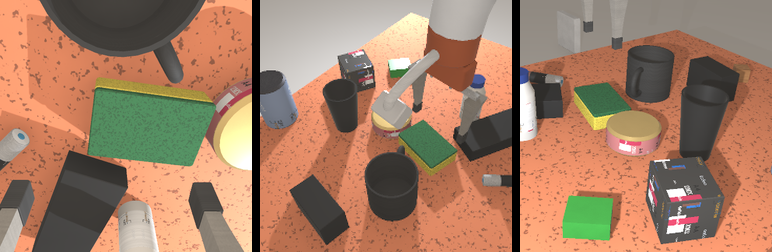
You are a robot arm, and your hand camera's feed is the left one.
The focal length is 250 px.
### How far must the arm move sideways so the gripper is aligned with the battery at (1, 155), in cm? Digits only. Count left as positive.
10.9

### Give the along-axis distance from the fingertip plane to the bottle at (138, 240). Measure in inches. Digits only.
2.5

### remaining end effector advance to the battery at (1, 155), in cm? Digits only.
9.5

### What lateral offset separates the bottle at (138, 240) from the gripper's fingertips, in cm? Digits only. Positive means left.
-2.7

